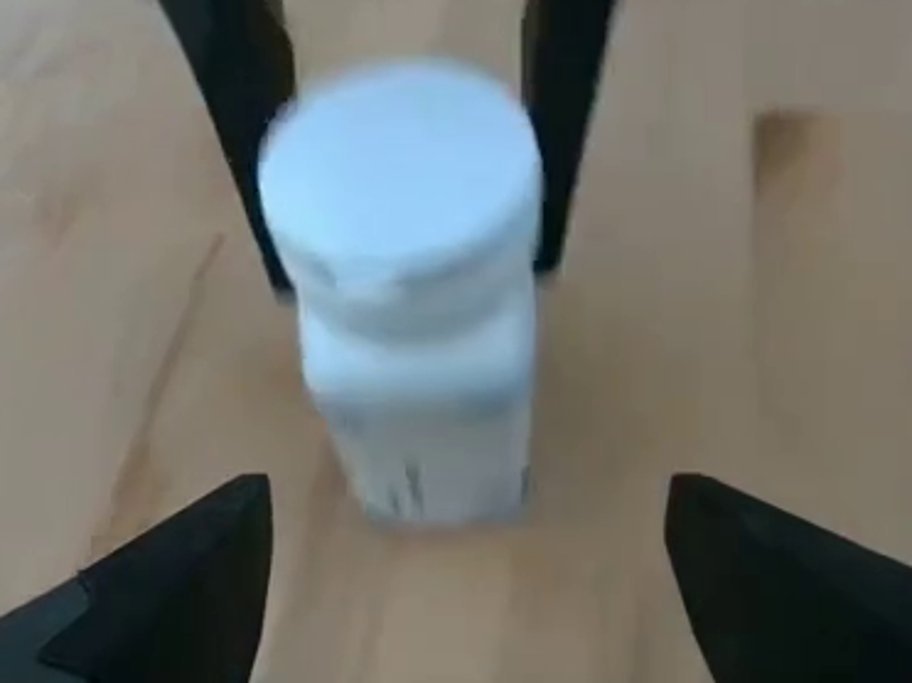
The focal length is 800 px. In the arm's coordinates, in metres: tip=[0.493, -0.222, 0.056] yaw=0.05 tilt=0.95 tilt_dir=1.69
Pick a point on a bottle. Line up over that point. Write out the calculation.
Bottle: pixel (406, 296)
Going straight down, the gripper lands at: (474, 632)
Gap right in the picture ≈ -0.005 m
Gap up in the picture ≈ 0.017 m
Picture right, in the arm's axes = (cos(yaw), sin(yaw)) = (cos(0.05), sin(0.05)) = (0.999, 0.050)
Picture up, in the arm's axes = (-sin(yaw), cos(yaw)) = (-0.050, 0.999)
Move = gap right × picture right + gap up × picture up = -0.005 × (0.999, 0.050) + 0.017 × (-0.050, 0.999) = (-0.006, 0.017) m
Target = tip + move = (0.493, -0.222) + (-0.006, 0.017) = (0.487, -0.205) m
Length of the move = √((-0.006)² + 0.017²) = 0.018 m
Lined up already (within 0.02 m)? 0.018 < 0.02, so yes
